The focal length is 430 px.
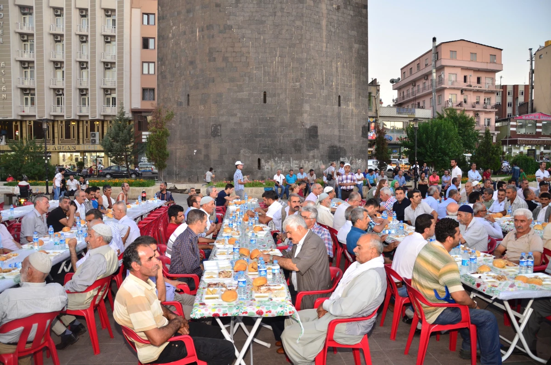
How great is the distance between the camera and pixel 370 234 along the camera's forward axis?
4.12 m

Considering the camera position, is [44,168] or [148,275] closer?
[148,275]

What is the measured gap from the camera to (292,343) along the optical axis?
3.86m

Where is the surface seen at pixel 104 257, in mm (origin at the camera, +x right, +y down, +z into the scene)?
(-1855, 812, 4676)

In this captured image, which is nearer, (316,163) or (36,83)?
(316,163)

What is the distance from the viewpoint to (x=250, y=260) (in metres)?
5.23

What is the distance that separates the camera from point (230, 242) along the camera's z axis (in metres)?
6.28

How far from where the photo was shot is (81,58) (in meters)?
41.1

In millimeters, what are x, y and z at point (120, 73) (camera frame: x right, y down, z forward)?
(-14682, -10301, 40844)

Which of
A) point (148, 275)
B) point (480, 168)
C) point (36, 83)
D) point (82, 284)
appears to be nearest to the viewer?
point (148, 275)

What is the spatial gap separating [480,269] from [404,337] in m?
1.18

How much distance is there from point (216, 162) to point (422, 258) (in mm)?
18893

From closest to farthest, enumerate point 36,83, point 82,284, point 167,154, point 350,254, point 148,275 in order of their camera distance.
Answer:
point 148,275, point 82,284, point 350,254, point 167,154, point 36,83

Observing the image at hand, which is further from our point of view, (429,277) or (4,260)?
(4,260)

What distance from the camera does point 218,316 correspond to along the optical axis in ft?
12.0

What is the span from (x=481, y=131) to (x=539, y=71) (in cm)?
1270

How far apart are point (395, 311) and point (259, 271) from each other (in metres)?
1.71

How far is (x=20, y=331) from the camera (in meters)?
3.69

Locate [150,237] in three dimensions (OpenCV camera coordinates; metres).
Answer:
(-1.16, 0.51, 4.02)

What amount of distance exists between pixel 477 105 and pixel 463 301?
187 feet

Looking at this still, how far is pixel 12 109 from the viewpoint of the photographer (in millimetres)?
41719

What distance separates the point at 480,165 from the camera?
2873 cm

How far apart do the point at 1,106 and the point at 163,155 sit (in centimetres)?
2942
